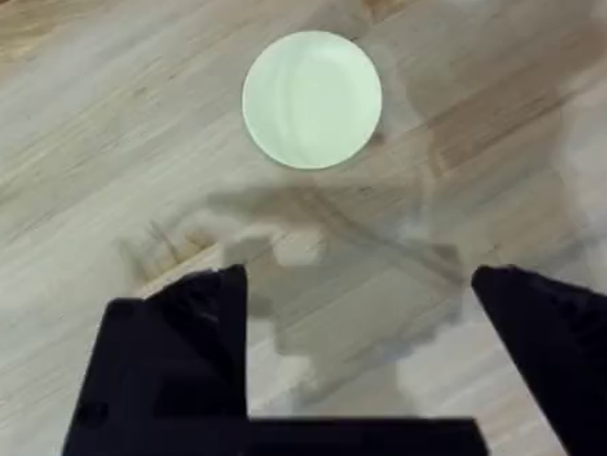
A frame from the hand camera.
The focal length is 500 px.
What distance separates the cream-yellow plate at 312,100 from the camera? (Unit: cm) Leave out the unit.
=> 42.5
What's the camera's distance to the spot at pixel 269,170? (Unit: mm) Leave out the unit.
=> 426
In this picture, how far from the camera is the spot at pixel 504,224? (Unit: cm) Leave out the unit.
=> 43.4
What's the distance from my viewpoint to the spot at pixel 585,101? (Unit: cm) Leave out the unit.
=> 44.1
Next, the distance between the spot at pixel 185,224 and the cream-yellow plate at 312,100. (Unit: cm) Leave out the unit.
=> 14.9
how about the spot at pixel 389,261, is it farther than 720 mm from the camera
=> No.
